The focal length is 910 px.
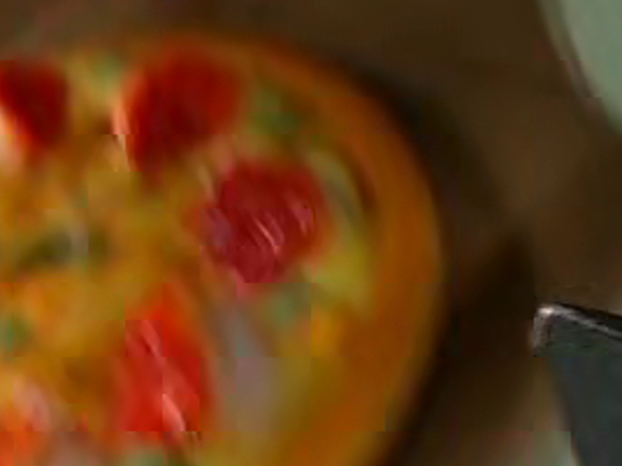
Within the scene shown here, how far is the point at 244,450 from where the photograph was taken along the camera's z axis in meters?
0.15

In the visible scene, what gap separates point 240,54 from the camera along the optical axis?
22.5cm

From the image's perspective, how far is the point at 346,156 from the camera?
0.20m

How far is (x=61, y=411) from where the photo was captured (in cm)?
16.8

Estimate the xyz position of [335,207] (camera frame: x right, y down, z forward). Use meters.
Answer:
(0.004, -0.005, 0.186)

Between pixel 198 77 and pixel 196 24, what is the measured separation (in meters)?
0.06

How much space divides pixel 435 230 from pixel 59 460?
85 mm

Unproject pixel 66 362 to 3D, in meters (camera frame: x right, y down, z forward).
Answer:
(-0.049, 0.026, 0.176)

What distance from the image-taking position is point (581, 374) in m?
0.10

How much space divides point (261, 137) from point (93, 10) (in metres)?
0.12

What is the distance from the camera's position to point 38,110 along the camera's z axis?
8.85 inches

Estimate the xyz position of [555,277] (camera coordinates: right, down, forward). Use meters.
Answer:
(0.047, 0.009, 0.187)

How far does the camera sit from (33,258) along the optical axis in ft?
0.65

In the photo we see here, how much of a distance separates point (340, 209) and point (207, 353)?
4.0cm

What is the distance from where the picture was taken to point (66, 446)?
0.16 m

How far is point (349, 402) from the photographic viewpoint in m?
0.16

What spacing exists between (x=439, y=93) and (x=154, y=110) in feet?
0.23
